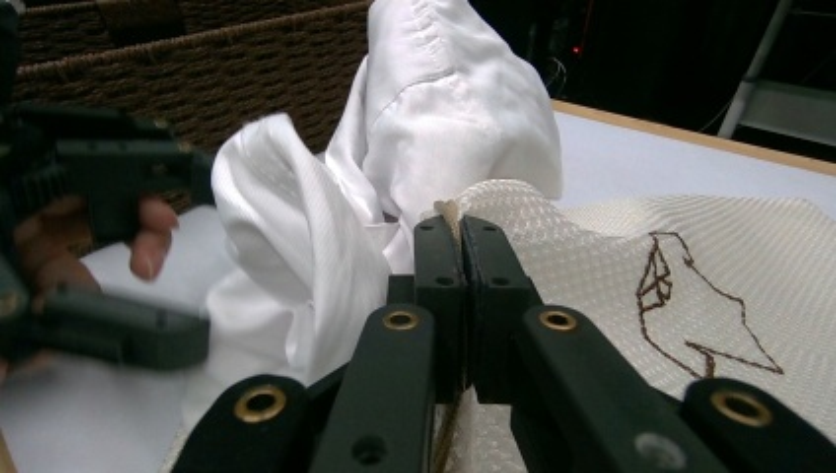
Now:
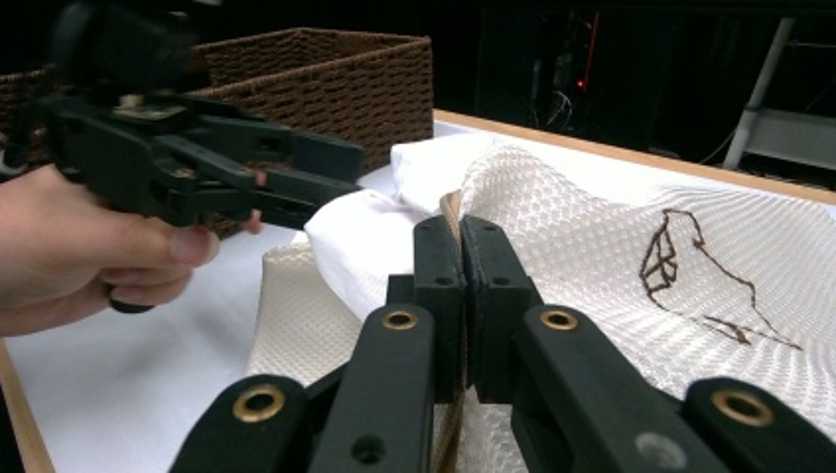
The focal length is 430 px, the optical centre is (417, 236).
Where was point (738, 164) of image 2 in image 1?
[732, 137]
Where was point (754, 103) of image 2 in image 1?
[752, 73]
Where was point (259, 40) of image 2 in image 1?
out of view
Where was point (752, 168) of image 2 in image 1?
[745, 141]
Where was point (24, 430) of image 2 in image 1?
out of view
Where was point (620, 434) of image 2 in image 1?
on the gripper
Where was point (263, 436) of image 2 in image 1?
on the gripper
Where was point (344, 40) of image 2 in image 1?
out of view
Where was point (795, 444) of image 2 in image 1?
on the gripper
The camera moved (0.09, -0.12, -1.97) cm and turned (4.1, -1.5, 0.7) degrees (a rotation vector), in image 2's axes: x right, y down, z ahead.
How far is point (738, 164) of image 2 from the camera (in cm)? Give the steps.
Match in image 1: (732, 137)
Lens distortion: small
Corrected for the turn = (732, 137) rotated by (-4.1, 1.5, -0.7) degrees = (744, 163)
Disparity in x = 744 - 738 = 6 px, too small to triangulate
Estimated depth ~ 142.7 cm
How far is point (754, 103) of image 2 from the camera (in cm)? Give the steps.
Match in image 1: (752, 73)
Lens distortion: small
Corrected for the turn = (752, 73) rotated by (-4.1, 1.5, -0.7) degrees = (760, 100)
Disparity in x = 760 - 754 = 6 px, too small to triangulate
Estimated depth ~ 133.8 cm
